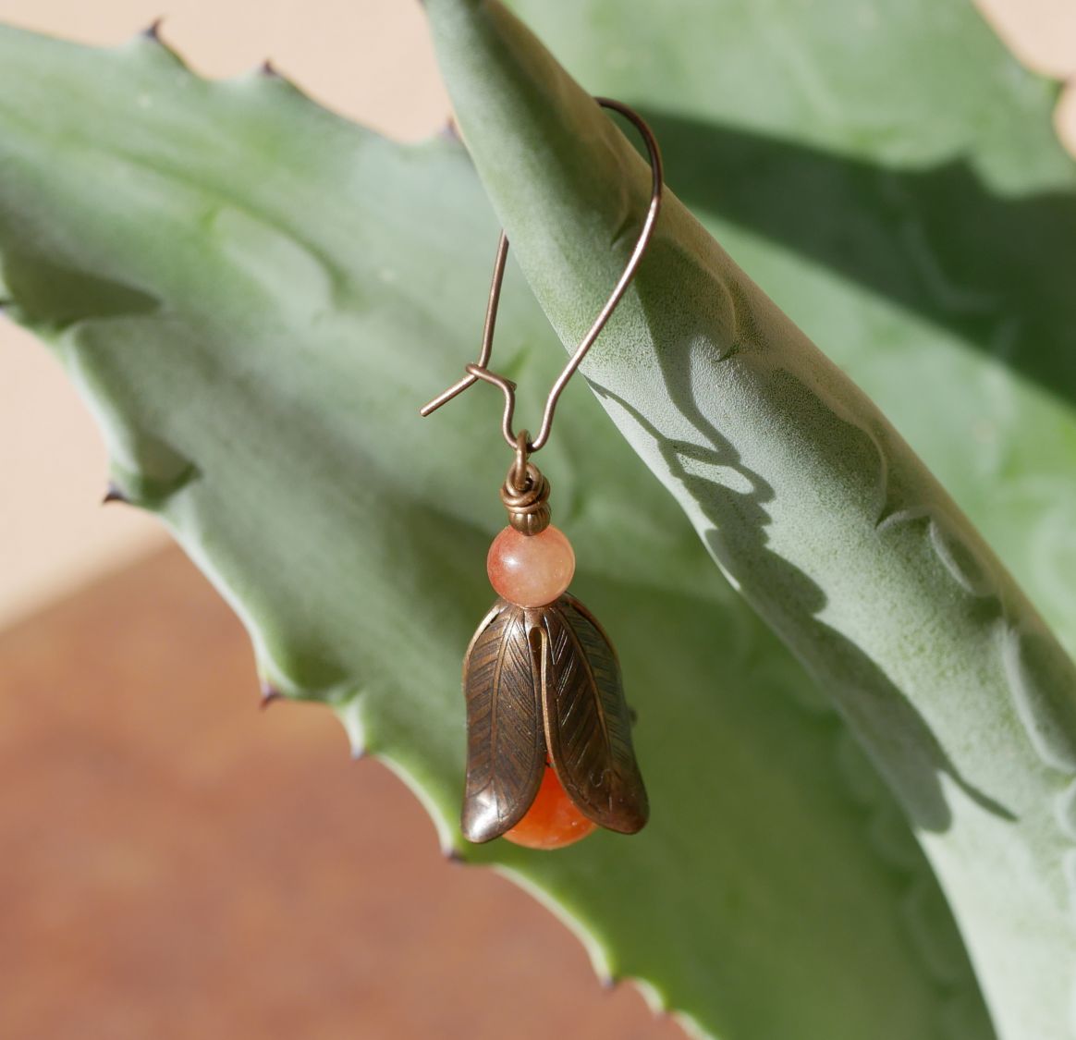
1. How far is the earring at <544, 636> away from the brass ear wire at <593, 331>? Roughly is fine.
1 inch.
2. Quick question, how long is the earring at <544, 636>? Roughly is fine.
2 inches.
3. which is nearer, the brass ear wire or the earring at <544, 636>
The brass ear wire.
